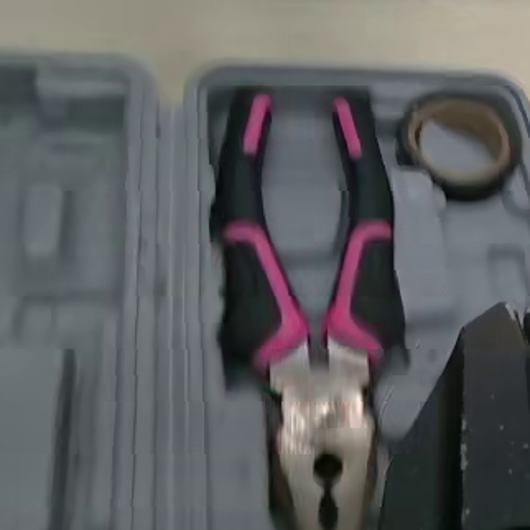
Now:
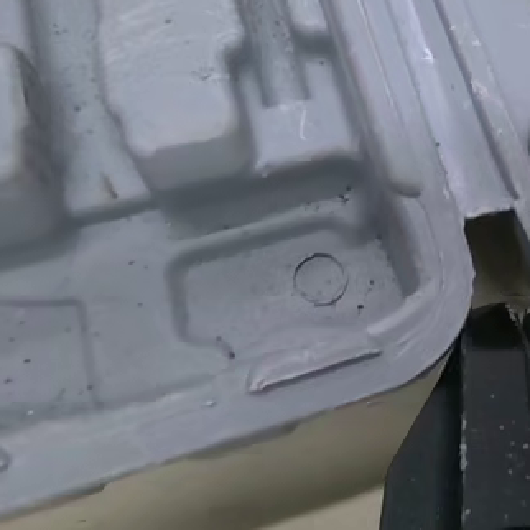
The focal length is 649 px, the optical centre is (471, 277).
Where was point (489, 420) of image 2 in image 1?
on the gripper
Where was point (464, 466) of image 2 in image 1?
on the gripper
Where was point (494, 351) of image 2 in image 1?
on the gripper
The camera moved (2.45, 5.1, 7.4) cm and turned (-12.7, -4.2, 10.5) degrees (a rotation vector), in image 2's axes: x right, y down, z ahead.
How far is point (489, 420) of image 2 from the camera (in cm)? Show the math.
In image 1: it moves with the camera, so can't triangulate
Depth by eye ≈ 6.8 cm
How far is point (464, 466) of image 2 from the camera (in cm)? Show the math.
In image 1: it moves with the camera, so can't triangulate
Depth by eye ≈ 6.2 cm
